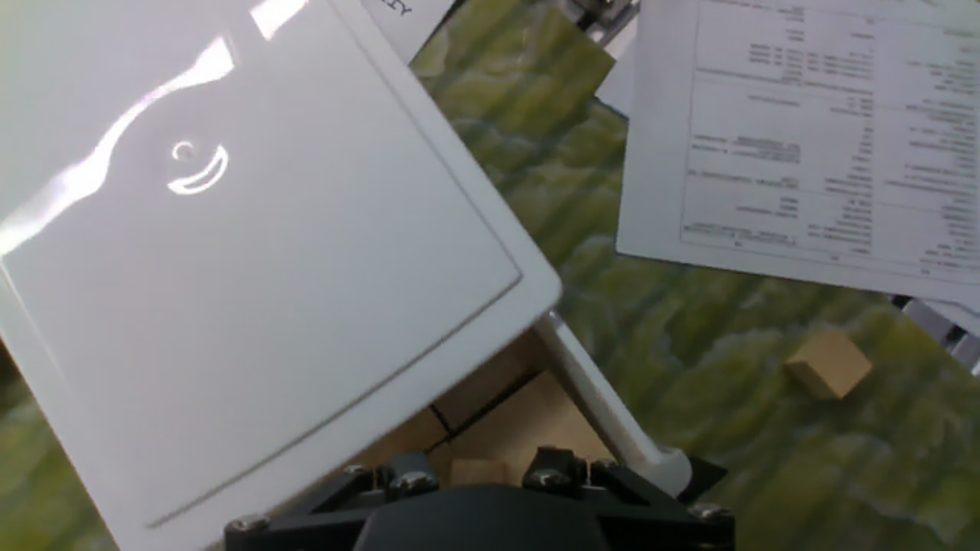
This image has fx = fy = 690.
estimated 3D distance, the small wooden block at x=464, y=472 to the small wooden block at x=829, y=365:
254 mm
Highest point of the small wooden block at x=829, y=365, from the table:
30 mm
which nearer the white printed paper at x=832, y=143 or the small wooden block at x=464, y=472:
The small wooden block
